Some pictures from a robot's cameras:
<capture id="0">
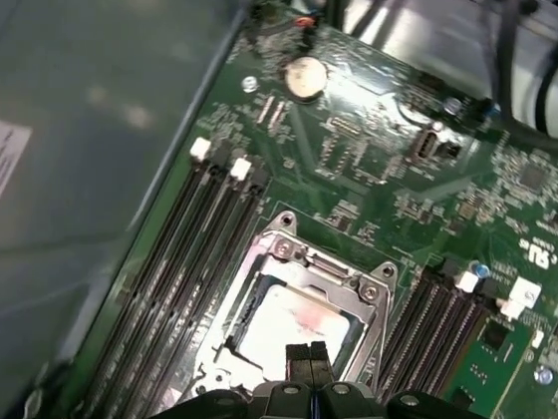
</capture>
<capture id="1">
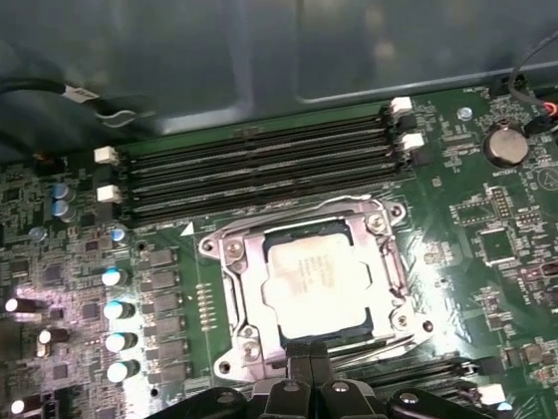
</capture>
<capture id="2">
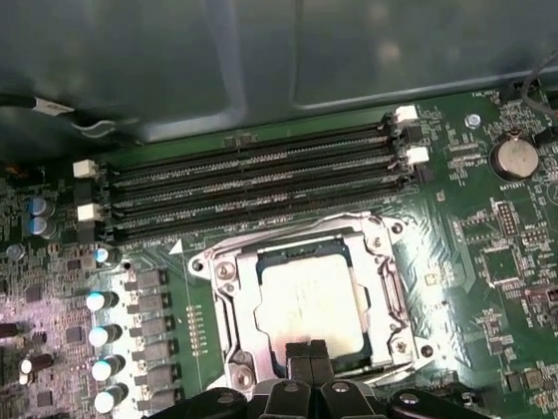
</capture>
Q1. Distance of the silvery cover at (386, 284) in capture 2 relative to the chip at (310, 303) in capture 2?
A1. 35 millimetres

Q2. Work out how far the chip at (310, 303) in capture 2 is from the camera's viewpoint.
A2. About 172 millimetres.

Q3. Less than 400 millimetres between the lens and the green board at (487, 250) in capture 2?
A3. Yes.

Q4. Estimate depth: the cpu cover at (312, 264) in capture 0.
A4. Estimated at 190 millimetres.

